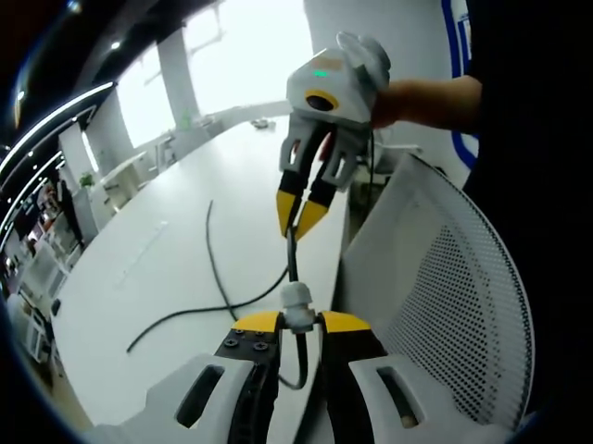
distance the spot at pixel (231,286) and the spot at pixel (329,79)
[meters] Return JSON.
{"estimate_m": 0.370}
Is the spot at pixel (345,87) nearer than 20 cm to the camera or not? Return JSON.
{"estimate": true}
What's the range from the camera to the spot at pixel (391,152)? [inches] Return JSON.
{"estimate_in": 43.6}
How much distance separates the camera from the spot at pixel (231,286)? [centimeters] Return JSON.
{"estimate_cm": 35.8}
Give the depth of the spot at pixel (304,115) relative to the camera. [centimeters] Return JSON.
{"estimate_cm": 17.9}
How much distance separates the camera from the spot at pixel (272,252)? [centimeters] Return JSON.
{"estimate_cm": 41.2}
